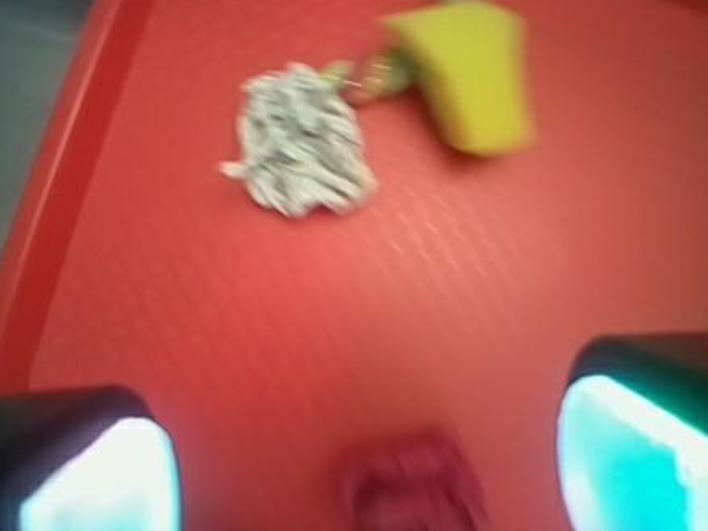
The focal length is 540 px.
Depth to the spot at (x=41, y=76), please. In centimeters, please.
22.0 cm
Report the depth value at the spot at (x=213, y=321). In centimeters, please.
20.9 cm
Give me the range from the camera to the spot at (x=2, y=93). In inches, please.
8.6 in
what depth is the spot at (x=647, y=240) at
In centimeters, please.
21.7 cm
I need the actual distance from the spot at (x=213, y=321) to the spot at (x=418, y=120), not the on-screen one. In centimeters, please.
11.5 cm
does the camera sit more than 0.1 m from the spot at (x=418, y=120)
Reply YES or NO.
YES
